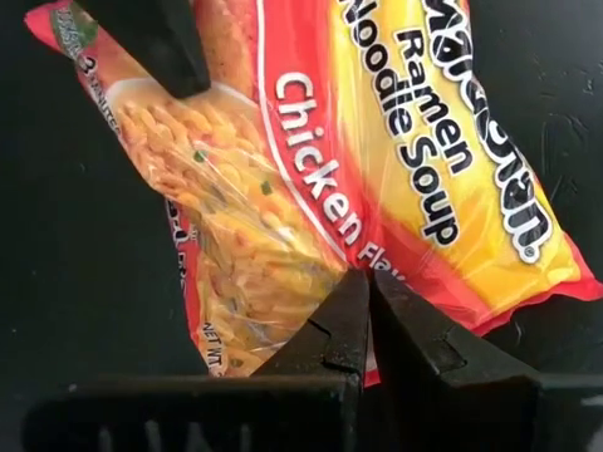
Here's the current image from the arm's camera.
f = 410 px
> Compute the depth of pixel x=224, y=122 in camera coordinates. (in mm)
Around 98mm.
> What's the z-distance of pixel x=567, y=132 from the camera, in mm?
Its depth is about 135mm.
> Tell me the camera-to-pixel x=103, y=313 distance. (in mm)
It's 128mm away.
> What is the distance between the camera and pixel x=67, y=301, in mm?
Estimated at 130mm.
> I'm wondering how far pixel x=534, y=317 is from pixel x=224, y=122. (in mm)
I get 104mm.
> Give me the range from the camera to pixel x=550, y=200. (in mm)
128mm or so.
